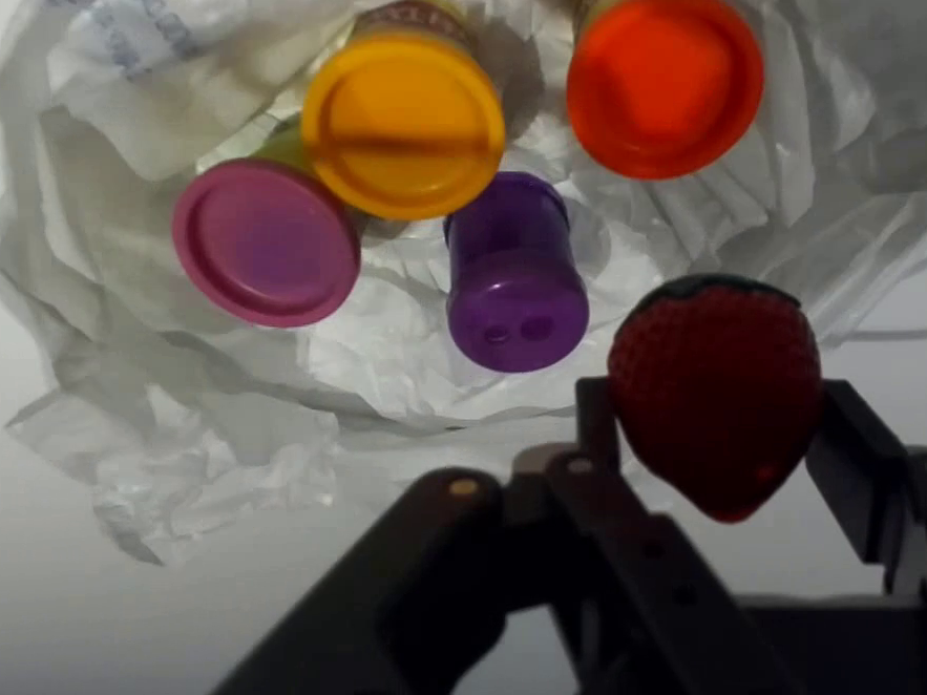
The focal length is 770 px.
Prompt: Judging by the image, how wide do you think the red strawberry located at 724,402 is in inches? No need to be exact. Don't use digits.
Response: two inches

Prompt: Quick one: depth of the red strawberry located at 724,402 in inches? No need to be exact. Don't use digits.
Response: six inches

